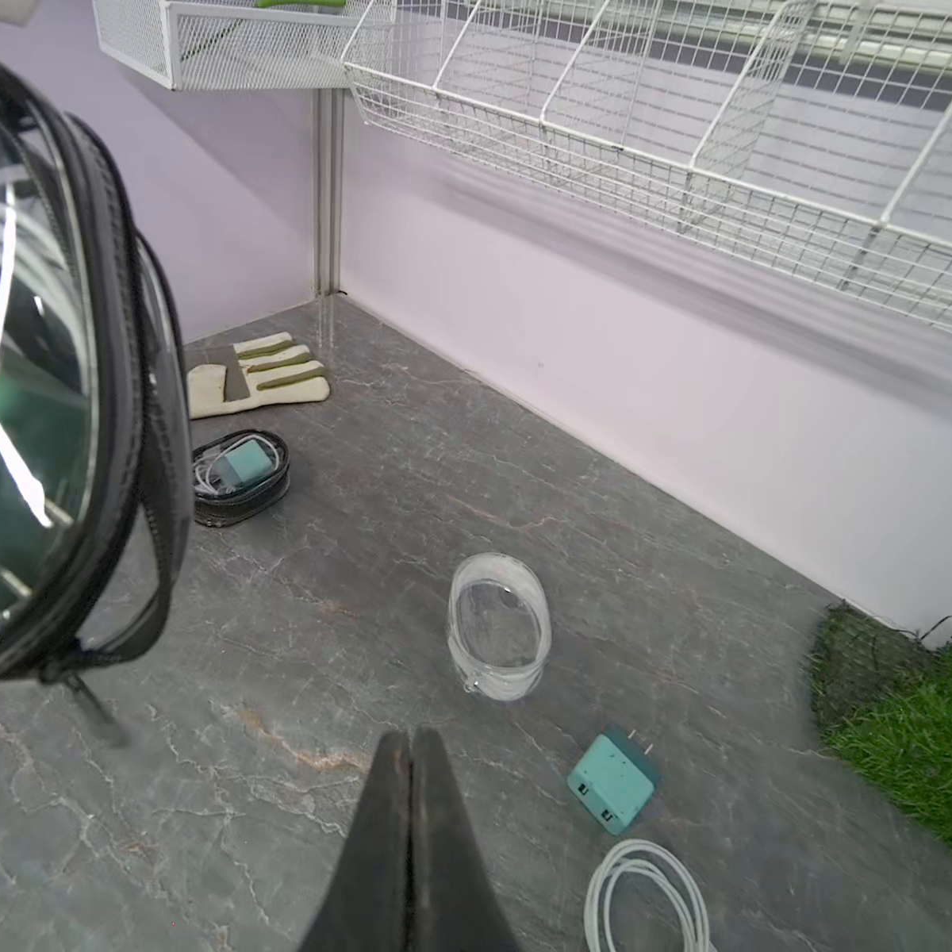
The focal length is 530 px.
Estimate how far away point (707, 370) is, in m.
0.538
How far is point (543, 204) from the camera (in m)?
0.601
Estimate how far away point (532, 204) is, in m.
0.610
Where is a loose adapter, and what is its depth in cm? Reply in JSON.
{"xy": [613, 783], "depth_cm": 33.9}
